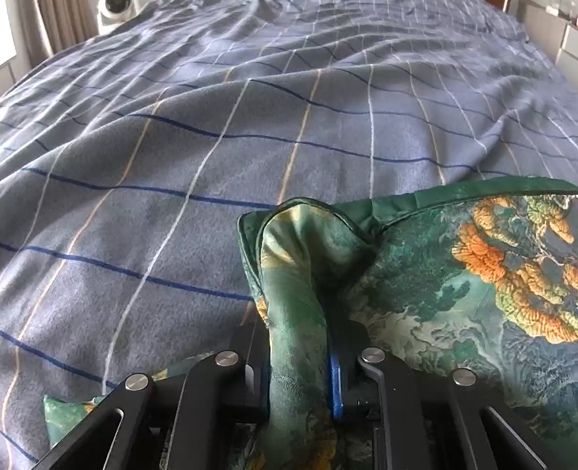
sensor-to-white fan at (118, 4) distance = 1.101 m.
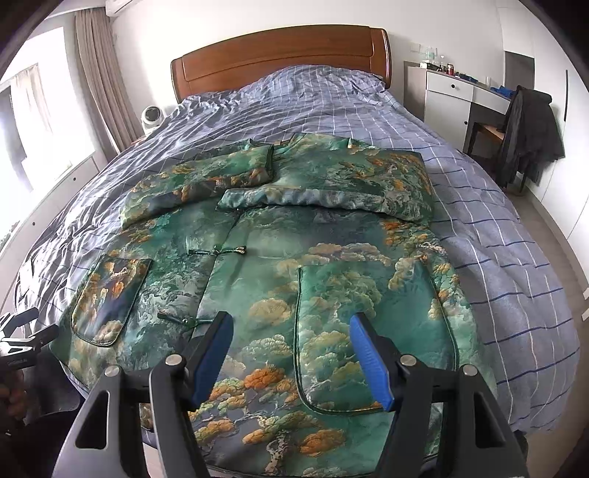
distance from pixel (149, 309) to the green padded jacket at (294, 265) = 0.173 m.
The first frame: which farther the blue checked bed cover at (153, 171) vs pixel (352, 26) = Pixel (352, 26).
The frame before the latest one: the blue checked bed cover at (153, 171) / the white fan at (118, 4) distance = 1.817 m.
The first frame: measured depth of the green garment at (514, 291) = 0.106 m.
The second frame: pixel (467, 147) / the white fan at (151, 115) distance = 2.928 m.
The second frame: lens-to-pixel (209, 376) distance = 0.074 m.
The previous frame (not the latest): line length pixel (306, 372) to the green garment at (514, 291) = 0.102 m.
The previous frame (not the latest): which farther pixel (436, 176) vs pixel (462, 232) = Pixel (436, 176).
